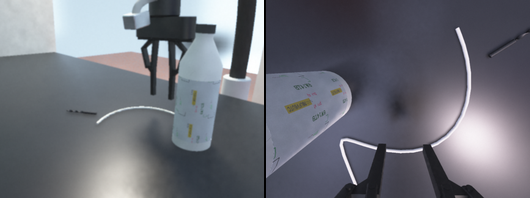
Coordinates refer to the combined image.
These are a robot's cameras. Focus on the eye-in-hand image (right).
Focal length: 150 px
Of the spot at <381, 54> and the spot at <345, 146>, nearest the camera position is the spot at <381, 54>.
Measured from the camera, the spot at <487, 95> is 18.6 cm away.
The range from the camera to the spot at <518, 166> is 20.6 cm.
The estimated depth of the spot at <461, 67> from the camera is 17.9 cm.
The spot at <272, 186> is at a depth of 23.3 cm.
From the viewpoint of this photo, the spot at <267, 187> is 23.4 cm away.
